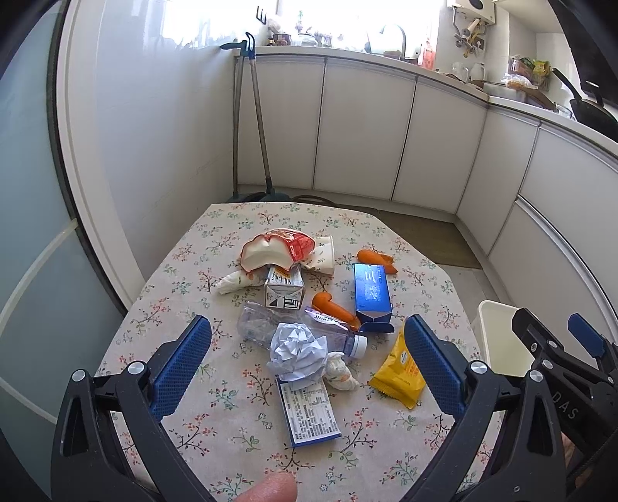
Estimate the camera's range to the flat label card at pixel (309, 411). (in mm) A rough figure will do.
234
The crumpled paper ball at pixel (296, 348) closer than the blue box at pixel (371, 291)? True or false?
True.
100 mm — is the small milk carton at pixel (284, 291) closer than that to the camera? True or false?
False.
